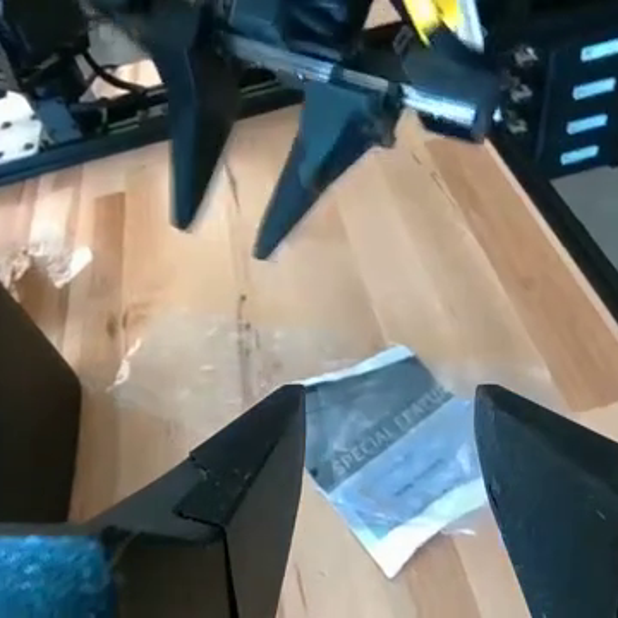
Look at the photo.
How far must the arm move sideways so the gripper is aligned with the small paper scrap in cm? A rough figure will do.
Left: 25 cm

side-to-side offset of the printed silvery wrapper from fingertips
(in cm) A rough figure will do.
Right: 2 cm

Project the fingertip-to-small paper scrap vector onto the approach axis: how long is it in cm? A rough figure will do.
Approx. 35 cm

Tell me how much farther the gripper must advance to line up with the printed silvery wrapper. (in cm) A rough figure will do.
Approx. 17 cm

